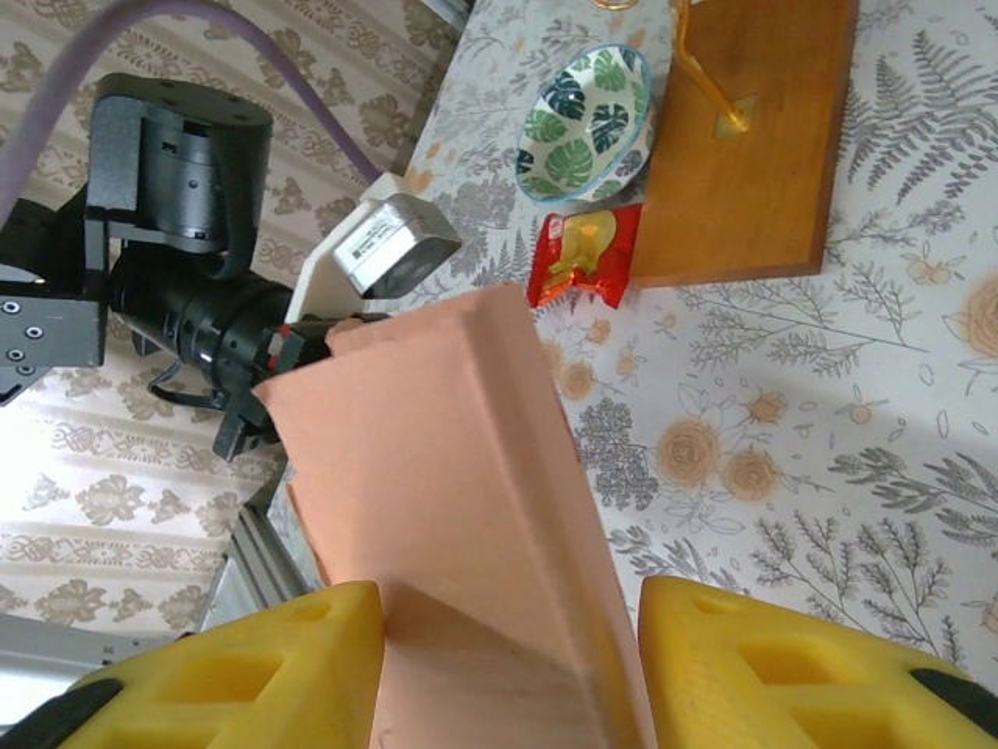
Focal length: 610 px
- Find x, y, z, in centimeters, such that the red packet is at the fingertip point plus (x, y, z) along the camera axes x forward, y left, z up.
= (34.7, -5.8, 12.0)
